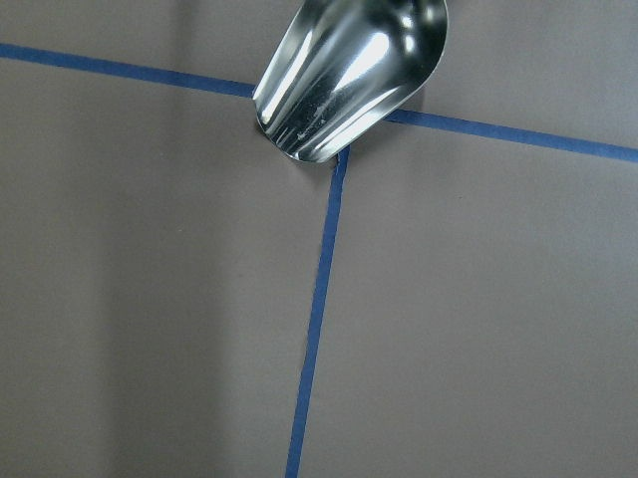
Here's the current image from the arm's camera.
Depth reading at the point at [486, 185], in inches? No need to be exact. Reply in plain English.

In camera coordinates, the point at [486, 185] has a depth of 14 in.

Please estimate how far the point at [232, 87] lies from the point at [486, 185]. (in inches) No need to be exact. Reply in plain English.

Between the point at [232, 87] and the point at [486, 185], the distance is 8 in.

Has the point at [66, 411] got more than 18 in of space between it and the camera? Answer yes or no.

no

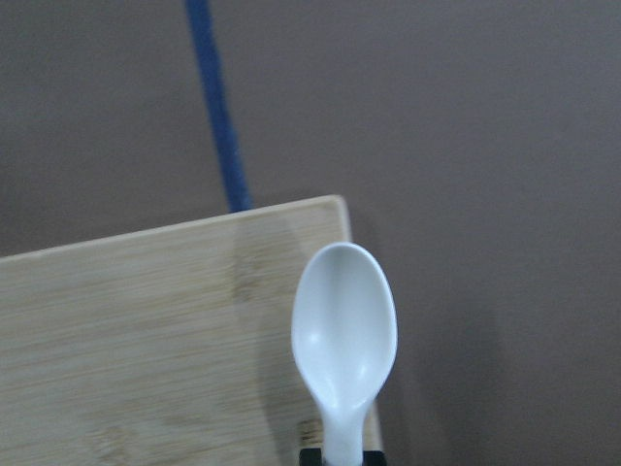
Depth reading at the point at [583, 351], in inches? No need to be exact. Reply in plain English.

In camera coordinates, the point at [583, 351] has a depth of 8 in.

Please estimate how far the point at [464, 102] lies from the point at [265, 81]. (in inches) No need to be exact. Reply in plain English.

Between the point at [464, 102] and the point at [265, 81], the distance is 3 in.

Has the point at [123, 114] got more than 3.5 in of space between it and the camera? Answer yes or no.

yes

